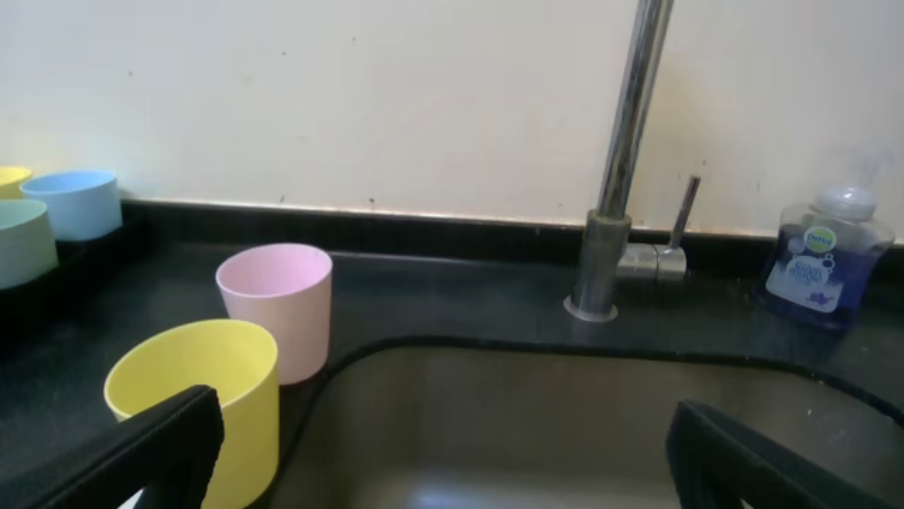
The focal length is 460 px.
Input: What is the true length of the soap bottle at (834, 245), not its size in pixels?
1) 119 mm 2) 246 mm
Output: 1
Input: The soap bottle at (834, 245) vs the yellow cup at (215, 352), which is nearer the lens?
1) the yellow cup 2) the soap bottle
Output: 1
